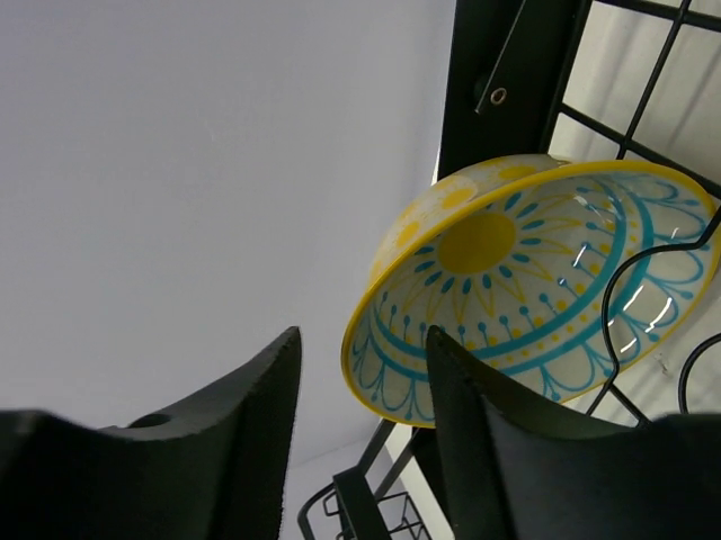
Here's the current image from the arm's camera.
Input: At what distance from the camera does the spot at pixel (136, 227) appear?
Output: The camera is 259 mm from the spot at pixel (136, 227).
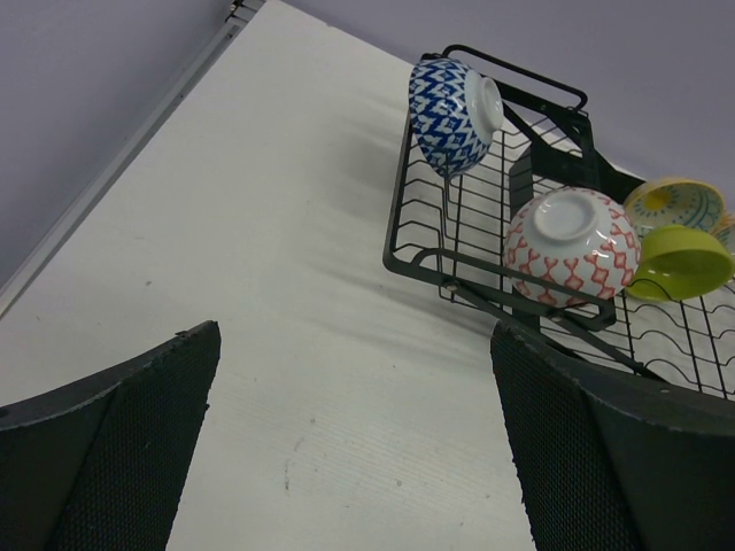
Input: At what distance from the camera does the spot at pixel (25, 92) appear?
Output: The camera is 357 mm from the spot at pixel (25, 92).
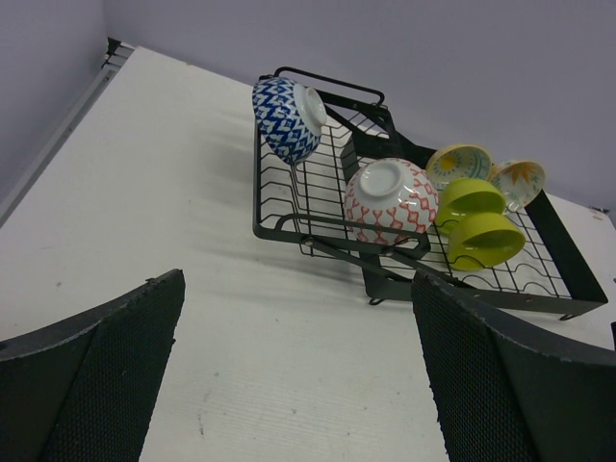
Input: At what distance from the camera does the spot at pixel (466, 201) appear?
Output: The camera is 582 mm from the spot at pixel (466, 201).
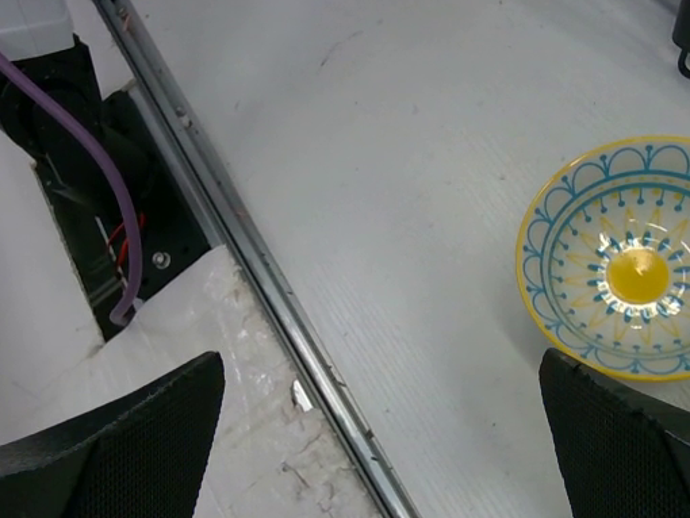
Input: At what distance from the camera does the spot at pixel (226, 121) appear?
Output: The camera is 457 mm from the spot at pixel (226, 121).
